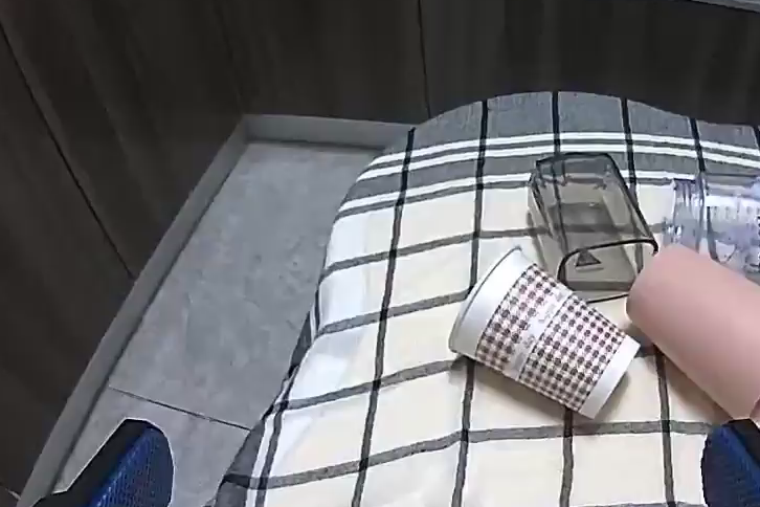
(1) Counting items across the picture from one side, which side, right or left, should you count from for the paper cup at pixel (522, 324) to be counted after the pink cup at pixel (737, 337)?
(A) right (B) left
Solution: (A)
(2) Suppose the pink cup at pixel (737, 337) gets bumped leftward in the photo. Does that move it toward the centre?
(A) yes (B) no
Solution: (A)
